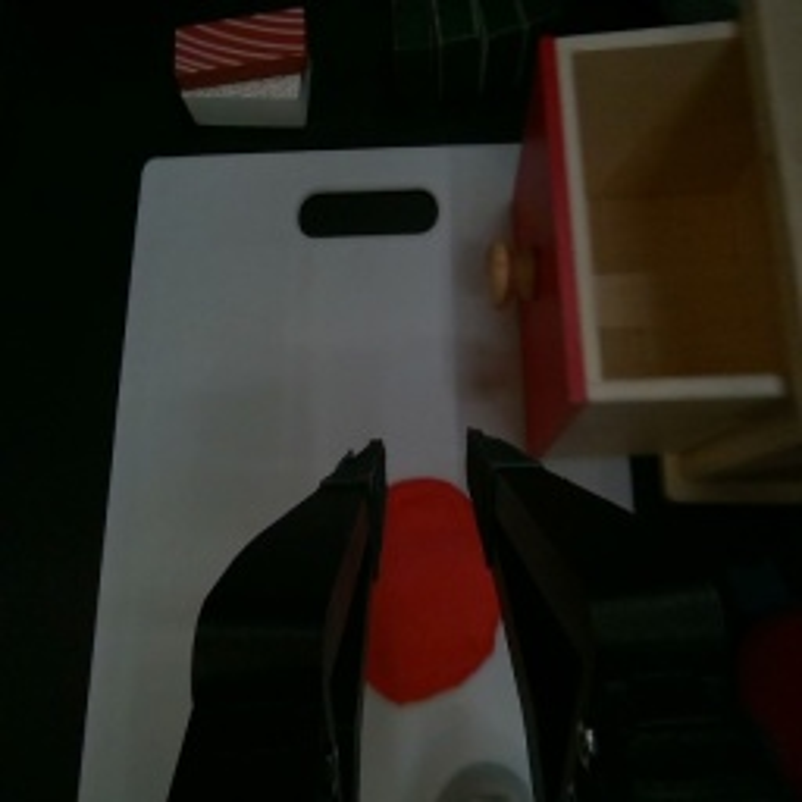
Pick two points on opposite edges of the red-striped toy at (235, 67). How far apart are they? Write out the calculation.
True size ≈ 7.9 cm
Edges: (177, 67), (308, 67)
Size in the image = 308 − 177 = 131 px
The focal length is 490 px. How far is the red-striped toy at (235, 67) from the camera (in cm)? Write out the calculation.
Distance from the camera = focal length × true size / size in the image = 490 × 7.9 / 131 = 29.5 cm
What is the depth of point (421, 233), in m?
0.291
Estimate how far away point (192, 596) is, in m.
0.255
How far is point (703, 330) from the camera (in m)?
0.267
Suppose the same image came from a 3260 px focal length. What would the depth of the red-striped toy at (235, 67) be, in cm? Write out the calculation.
Distance from the camera = focal length × true size / size in the image = 3260 × 7.9 / 131 = 196.6 cm
